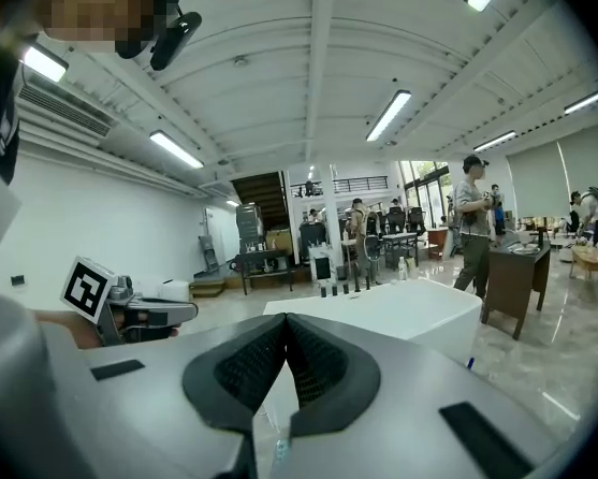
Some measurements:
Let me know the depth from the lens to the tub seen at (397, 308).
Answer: About 37.0 inches.
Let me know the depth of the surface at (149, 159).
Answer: About 82.4 inches.
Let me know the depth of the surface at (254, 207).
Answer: About 145.7 inches.
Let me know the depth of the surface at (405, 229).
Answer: About 145.9 inches.
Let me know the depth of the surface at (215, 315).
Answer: About 89.1 inches.
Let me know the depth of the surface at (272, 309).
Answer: About 48.0 inches.
